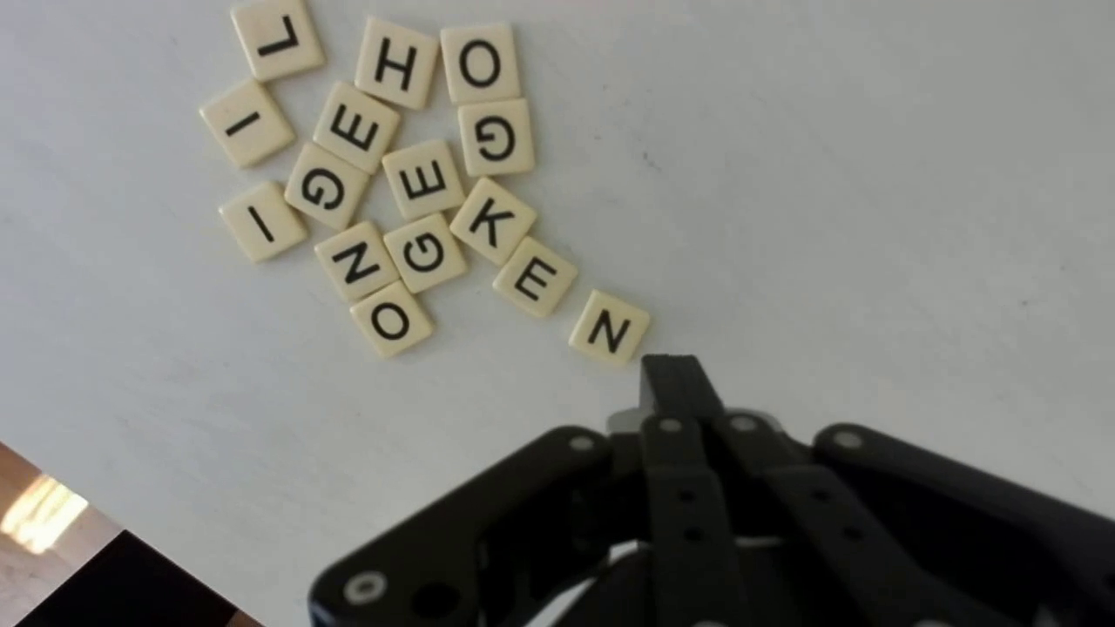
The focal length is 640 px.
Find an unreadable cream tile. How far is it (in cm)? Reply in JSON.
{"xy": [265, 225], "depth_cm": 18.4}
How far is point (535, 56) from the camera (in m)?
0.171
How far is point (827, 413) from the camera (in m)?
0.201
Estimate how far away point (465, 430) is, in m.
0.206
